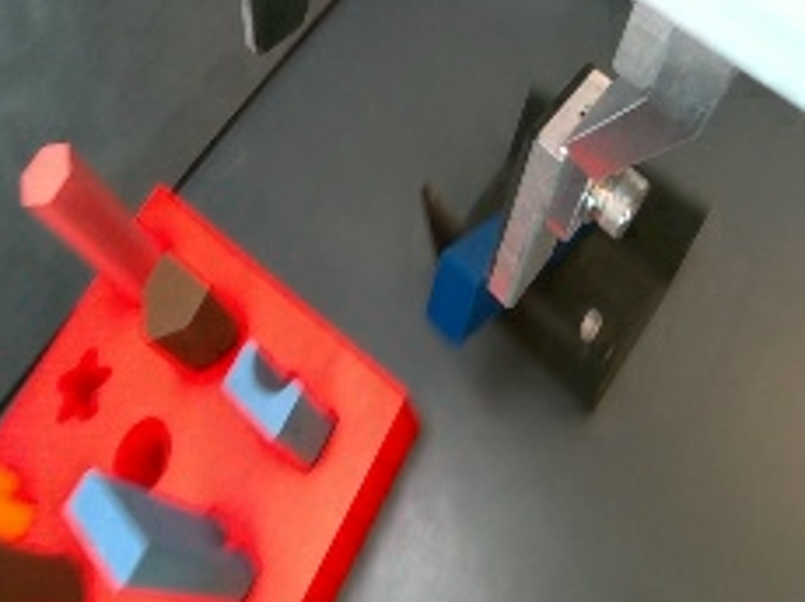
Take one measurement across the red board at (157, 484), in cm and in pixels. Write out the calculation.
Real size ≈ 24.2 cm
Edges: (18, 396), (334, 597)
Apparent size = √((334 − 18)² + (597 − 396)²) = 375 px
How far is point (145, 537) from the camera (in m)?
0.213
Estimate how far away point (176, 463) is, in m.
0.328
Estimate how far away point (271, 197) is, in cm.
44.3
